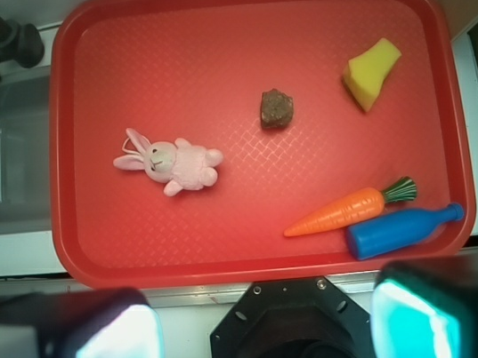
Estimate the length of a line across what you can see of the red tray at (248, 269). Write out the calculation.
Actual size: about 41.2 cm
Opposite edges: (50, 144), (462, 115)
Size in the image = sqrt((462 - 50)^2 + (144 - 115)^2) = 413 px
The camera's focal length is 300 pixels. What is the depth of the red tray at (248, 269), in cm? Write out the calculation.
Distance from the camera = focal length * actual size / size in the image = 300 * 41.2 / 413 = 29.9 cm
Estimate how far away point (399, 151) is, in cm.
29.3
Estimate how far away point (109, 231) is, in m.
0.287
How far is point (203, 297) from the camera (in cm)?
29.3
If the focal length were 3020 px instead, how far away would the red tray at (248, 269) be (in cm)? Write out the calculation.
Distance from the camera = focal length * actual size / size in the image = 3020 * 41.2 / 413 = 301.3 cm
